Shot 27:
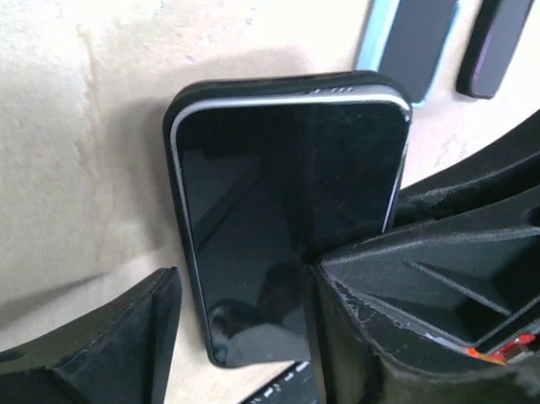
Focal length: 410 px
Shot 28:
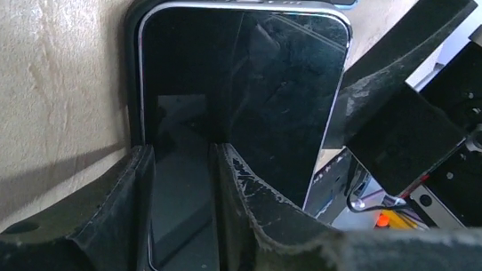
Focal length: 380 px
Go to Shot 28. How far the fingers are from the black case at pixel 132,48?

About 4.6 centimeters.

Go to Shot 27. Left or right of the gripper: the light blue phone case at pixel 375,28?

Right.

